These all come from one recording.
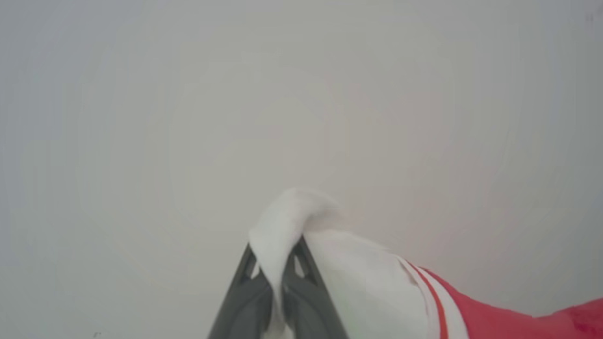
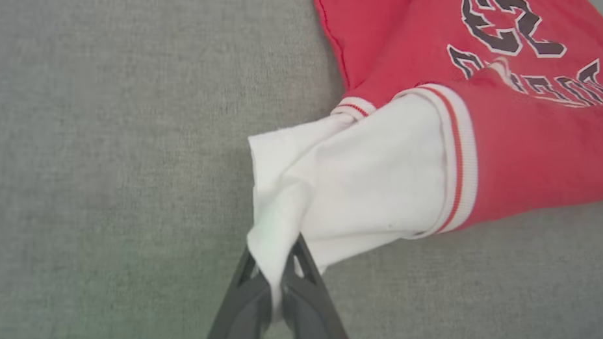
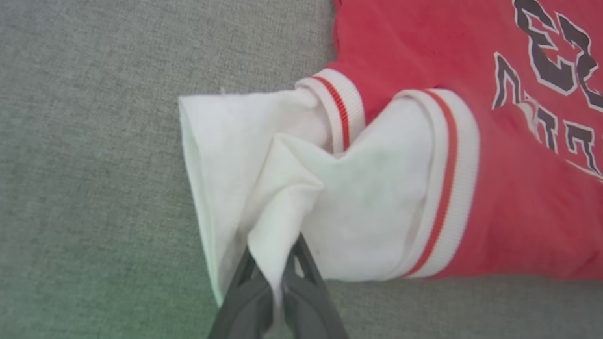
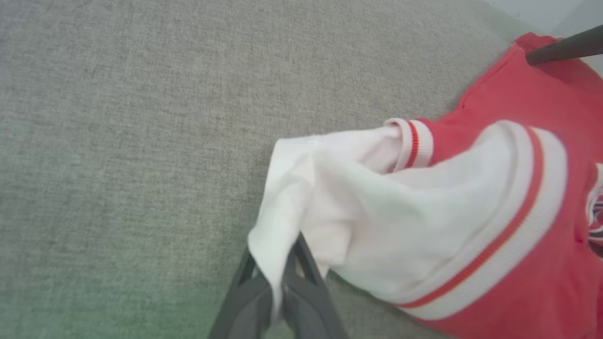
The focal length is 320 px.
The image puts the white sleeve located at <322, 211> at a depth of 10.2 cm.
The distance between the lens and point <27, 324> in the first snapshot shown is 22.3 cm.
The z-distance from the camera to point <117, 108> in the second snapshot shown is 15.5 cm.
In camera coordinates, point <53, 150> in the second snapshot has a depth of 14.0 cm.
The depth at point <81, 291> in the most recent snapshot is 8.8 cm.
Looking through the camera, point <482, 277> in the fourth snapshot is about 9.0 cm away.
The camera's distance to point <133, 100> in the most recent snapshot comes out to 12.0 cm.
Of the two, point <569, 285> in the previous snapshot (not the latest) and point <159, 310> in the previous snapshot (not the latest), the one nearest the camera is point <159, 310> in the previous snapshot (not the latest).
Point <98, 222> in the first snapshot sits 22.7 cm from the camera.
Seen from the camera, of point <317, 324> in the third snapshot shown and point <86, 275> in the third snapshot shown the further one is point <86, 275> in the third snapshot shown.
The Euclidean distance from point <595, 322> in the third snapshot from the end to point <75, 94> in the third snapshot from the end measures 30.6 cm.
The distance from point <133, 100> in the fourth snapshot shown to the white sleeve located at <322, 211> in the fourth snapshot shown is 8.3 cm.
